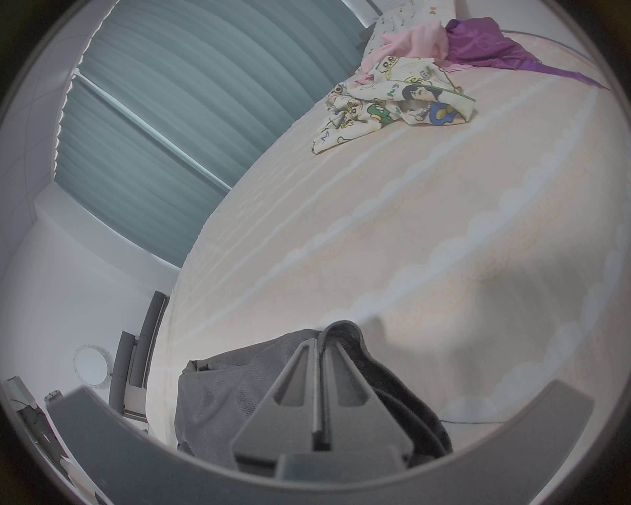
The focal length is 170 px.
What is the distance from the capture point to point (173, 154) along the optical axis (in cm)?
110.6

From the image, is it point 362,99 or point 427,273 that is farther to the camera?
point 362,99

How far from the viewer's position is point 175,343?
36.2 centimetres

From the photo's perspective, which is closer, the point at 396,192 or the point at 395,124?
the point at 396,192

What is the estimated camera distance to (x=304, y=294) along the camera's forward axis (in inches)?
5.58

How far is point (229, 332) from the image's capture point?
19.2cm

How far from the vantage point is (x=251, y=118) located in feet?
3.527

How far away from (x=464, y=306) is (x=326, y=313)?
0.087m

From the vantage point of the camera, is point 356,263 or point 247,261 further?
point 247,261

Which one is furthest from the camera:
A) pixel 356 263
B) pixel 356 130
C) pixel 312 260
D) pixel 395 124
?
pixel 356 130

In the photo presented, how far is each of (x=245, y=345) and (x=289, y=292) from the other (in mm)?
77

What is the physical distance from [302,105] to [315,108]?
52.1cm

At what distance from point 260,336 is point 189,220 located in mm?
2048

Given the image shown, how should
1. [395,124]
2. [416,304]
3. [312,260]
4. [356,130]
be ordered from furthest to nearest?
[356,130]
[395,124]
[312,260]
[416,304]

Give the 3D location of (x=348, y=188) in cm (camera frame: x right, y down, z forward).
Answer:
(3.6, -6.9, 17.4)

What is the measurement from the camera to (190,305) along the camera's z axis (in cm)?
40.0

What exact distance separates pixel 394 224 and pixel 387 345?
8.1 cm

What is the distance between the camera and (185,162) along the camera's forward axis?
1.194 metres

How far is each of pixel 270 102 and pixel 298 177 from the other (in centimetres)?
128.2

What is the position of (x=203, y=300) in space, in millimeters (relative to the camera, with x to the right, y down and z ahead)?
(-247, 104, 328)

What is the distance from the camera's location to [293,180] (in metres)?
0.300

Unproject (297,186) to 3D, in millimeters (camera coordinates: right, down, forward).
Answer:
(-29, -110, 270)

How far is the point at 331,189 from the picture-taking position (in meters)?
0.197
